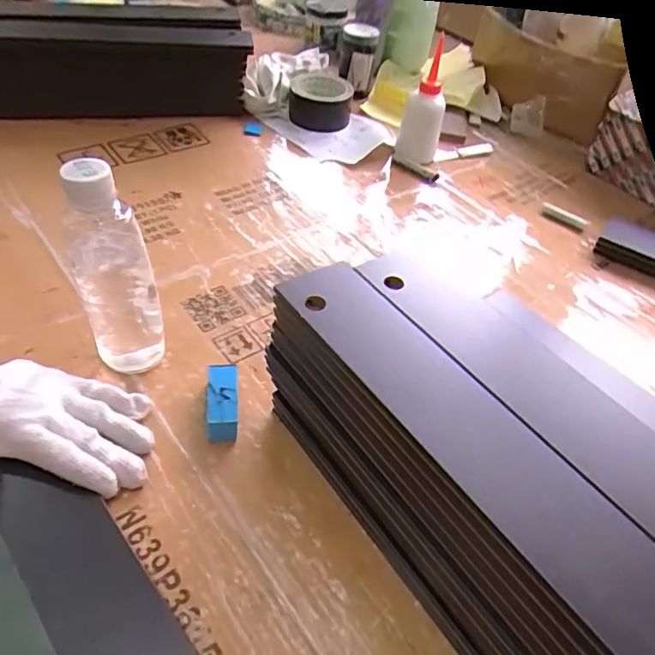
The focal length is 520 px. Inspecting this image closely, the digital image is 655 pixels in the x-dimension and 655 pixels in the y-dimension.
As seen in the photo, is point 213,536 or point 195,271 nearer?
point 213,536

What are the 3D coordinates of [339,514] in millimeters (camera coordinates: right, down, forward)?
(9, 140, 386)

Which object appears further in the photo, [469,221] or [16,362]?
[469,221]

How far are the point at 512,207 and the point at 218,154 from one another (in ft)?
1.281

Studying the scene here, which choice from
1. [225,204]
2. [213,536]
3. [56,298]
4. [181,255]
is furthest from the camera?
[225,204]

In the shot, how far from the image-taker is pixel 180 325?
488 millimetres

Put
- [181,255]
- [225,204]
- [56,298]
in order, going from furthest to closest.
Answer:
1. [225,204]
2. [181,255]
3. [56,298]

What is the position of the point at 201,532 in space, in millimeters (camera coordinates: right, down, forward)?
(-90, 146, 367)

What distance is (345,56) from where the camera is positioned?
2.507 ft

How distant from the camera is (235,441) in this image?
41.5cm

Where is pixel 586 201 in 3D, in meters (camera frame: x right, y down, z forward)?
(0.354, -0.172, 0.704)

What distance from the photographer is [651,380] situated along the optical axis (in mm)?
494

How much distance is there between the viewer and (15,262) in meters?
0.527

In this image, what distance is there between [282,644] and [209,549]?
0.078 m

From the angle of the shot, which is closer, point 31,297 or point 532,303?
point 31,297

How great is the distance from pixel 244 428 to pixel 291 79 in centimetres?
51.7

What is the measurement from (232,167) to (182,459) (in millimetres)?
435

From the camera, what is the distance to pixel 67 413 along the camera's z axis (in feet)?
1.228

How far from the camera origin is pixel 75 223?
0.346 metres

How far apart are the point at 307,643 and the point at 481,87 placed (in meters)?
0.790

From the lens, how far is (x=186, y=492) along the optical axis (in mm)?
384

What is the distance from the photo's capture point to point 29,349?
1.447 feet

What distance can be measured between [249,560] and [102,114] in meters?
0.546
